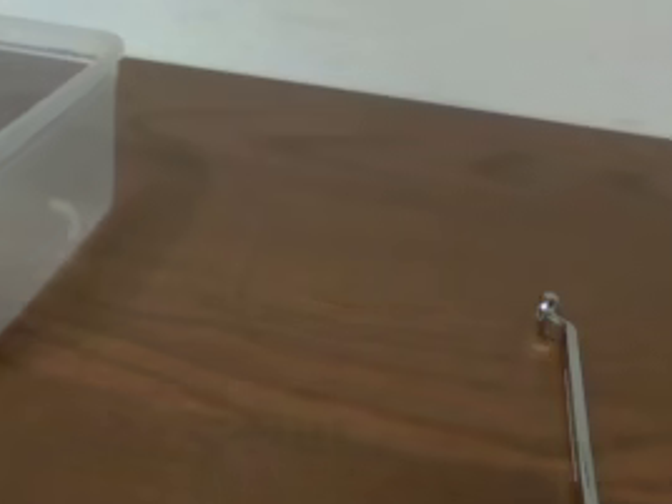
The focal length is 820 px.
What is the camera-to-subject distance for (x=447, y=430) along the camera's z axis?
34.2 cm

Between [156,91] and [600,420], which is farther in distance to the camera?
[156,91]

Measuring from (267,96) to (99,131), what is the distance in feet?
0.715

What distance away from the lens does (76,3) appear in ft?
2.062

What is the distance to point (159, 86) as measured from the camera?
60.5cm

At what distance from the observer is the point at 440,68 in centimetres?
60.3

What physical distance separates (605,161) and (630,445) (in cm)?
26.3

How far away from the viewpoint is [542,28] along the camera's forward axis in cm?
57.1

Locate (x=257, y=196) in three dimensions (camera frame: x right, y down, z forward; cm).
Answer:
(-4.7, -3.3, 48.3)

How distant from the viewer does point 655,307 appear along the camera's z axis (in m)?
0.422

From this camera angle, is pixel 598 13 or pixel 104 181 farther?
pixel 598 13

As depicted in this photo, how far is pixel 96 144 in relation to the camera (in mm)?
409

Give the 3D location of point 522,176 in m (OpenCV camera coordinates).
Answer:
(0.122, -0.050, 0.529)

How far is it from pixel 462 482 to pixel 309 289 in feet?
0.430

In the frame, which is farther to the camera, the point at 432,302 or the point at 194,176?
the point at 194,176

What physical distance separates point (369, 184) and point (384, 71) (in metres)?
0.143

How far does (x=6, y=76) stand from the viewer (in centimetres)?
42.4

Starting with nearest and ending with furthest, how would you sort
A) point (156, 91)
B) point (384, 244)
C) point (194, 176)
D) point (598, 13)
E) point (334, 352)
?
point (334, 352) → point (384, 244) → point (194, 176) → point (598, 13) → point (156, 91)

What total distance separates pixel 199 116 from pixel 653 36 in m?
0.324

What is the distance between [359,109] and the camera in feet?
1.958

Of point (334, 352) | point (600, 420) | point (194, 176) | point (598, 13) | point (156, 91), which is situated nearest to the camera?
point (600, 420)

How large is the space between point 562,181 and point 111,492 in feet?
1.136

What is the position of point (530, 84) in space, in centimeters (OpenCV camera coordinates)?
(14.5, -12.5, 59.6)
